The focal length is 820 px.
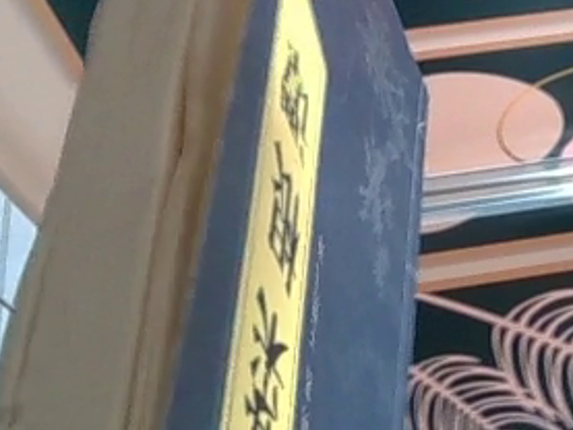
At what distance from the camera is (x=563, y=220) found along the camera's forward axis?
0.868 meters

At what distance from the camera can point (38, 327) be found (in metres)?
0.079

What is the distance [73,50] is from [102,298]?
60.6cm

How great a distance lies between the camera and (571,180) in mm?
866

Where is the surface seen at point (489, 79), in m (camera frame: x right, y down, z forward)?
(0.184, -0.123, 0.725)

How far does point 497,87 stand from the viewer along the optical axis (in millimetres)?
735

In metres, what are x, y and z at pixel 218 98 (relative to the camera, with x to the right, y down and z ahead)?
(-0.007, -0.013, 0.093)

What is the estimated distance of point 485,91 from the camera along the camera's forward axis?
29.19 inches

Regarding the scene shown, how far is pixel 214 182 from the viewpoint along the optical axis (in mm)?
90

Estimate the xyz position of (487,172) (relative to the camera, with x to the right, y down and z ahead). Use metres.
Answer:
(0.219, -0.046, 0.873)

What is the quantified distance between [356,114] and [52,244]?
9.2 centimetres

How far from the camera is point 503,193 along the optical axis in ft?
2.880

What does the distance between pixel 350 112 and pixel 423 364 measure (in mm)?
706

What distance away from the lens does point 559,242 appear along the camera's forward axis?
858 millimetres

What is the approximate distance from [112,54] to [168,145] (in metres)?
0.013

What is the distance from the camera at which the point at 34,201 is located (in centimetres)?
82.5

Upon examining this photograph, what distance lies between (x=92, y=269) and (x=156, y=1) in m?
0.031
